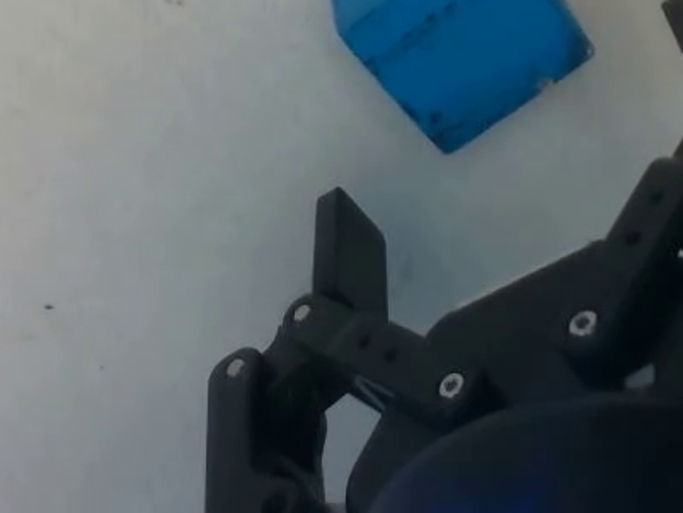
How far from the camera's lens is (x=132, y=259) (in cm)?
36.2

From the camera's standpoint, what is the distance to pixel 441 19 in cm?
26.1

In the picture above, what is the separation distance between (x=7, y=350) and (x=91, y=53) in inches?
4.92

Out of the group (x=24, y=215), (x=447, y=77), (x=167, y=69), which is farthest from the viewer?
(x=24, y=215)

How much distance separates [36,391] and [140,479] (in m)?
0.061

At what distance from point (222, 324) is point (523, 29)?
171 millimetres

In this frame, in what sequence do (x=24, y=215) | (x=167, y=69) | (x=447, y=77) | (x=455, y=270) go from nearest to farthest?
(x=447, y=77)
(x=167, y=69)
(x=24, y=215)
(x=455, y=270)

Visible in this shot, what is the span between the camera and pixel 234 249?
0.363 m

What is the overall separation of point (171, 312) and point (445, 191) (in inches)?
4.29

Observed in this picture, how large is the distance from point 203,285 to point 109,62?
0.295 ft

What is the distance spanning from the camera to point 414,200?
1.165ft

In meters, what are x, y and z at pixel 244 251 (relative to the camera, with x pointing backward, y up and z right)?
(-0.363, 0.002, -0.034)

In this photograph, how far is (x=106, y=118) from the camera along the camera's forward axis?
12.96 inches

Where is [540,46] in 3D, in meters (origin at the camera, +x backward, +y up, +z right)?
(-0.266, 0.054, 0.051)

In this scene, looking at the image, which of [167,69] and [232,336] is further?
[232,336]

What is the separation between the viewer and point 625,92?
0.334 metres

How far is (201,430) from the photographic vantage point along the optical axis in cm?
41.5

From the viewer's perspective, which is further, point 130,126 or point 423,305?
point 423,305

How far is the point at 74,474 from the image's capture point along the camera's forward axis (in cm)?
42.5

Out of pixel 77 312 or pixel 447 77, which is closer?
pixel 447 77

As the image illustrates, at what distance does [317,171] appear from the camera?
13.61 inches

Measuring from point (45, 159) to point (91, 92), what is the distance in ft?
0.096

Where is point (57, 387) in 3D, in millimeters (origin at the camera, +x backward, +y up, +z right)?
(-396, -49, -107)
